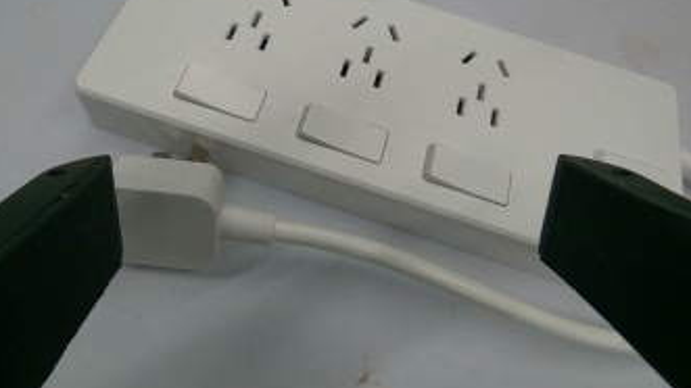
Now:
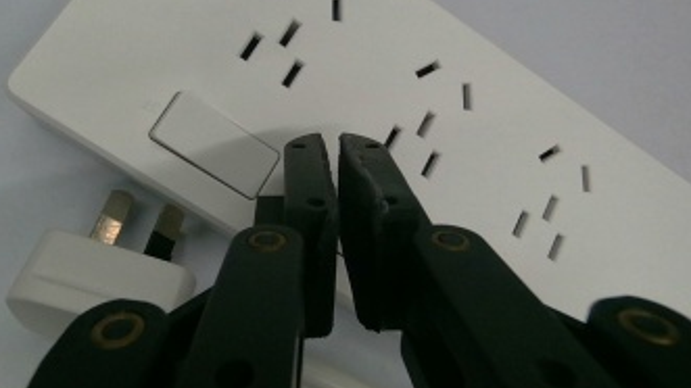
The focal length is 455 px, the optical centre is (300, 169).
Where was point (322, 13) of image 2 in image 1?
[276, 3]
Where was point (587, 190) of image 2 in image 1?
[507, 76]
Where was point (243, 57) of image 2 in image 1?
[228, 38]
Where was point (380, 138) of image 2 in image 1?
[337, 70]
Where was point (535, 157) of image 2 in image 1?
[458, 61]
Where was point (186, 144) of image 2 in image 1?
[200, 96]
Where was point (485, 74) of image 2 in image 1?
[403, 17]
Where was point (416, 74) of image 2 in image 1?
[352, 26]
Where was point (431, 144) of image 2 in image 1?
[375, 67]
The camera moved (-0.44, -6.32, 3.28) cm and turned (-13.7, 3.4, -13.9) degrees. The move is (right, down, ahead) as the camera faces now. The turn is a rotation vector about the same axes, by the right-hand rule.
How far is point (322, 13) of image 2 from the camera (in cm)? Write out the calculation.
Same point in image 1: (276, 3)
Lens distortion: small
Corrected for the turn = (276, 3) rotated by (13.7, -3.4, 13.9) degrees = (305, -139)
Parallax in y = -139 − 13 = -152 px
Pixels from centre = -139 − 169 = -308 px
Depth = (focal length × move down − pixels from centre × move ahead) ÷ parallax = (455 × (-6.32) − (-308) × 3.28) ÷ (-152) = (-2875.6 − (-1010.24)) ÷ (-152) = -1865.36 ÷ (-152) = 12.3 cm
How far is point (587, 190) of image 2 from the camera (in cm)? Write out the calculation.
Same point in image 1: (507, 76)
Lens distortion: small
Corrected for the turn = (507, 76) rotated by (13.7, -3.4, 13.9) degrees = (518, 13)
Parallax in y = 13 − 190 = -177 px
Pixels from centre = 13 − 169 = -156 px
Depth = (focal length × move down − pixels from centre × move ahead) ÷ parallax = (455 × (-6.32) − (-156) × 3.28) ÷ (-177) = (-2875.6 − (-511.68)) ÷ (-177) = -2363.92 ÷ (-177) = 13.4 cm
